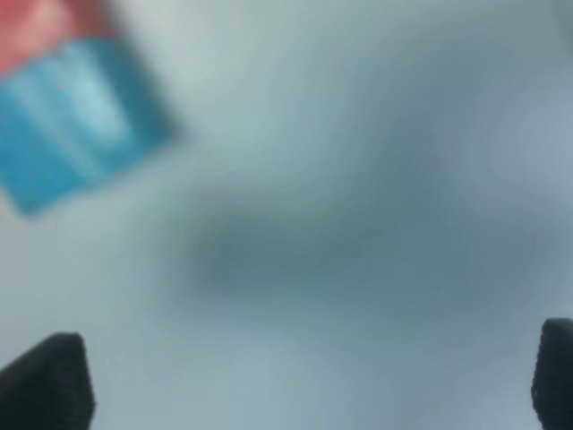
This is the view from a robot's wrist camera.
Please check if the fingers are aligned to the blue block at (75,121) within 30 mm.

nope

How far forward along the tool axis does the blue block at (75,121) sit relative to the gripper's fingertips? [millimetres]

80 mm

